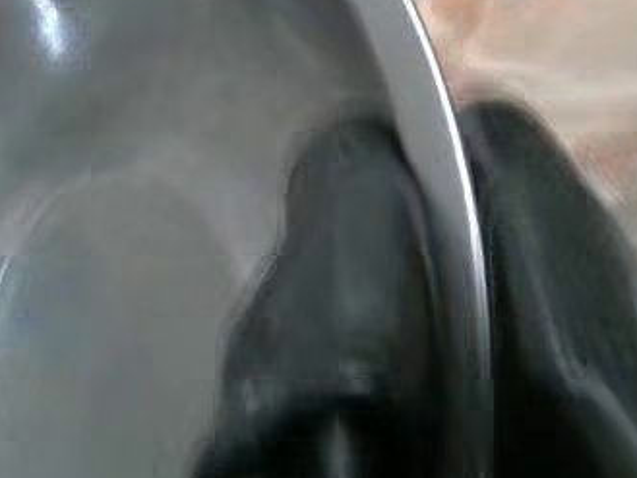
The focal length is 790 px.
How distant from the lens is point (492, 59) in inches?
10.81

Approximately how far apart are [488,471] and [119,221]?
0.11m

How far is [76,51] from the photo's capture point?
164 mm

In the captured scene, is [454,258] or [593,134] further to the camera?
[593,134]

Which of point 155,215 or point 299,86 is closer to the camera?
point 299,86

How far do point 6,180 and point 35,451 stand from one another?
0.211 feet

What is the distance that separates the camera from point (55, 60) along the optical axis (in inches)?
6.67

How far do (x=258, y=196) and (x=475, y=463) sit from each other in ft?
0.23

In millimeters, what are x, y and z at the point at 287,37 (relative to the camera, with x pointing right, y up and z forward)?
(-5, 31, 117)

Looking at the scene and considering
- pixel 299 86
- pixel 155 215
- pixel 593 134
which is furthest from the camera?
pixel 593 134

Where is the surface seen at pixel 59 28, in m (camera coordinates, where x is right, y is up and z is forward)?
(-0.056, 0.045, 0.166)

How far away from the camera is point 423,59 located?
0.08 meters

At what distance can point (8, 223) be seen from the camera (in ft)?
0.61

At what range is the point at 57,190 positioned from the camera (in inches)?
6.89

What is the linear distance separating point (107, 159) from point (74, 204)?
15mm

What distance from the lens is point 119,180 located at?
0.16 meters

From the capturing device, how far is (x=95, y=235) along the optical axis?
0.16m

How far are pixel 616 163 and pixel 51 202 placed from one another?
0.14m

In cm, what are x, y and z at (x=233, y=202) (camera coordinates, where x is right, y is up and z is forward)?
(-1.4, 0.6, 13.0)

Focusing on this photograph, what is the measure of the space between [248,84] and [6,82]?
3.19 inches

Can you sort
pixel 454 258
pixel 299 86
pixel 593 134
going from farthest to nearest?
1. pixel 593 134
2. pixel 299 86
3. pixel 454 258

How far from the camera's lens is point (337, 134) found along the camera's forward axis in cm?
7.7

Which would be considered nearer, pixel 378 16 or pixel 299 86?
pixel 378 16
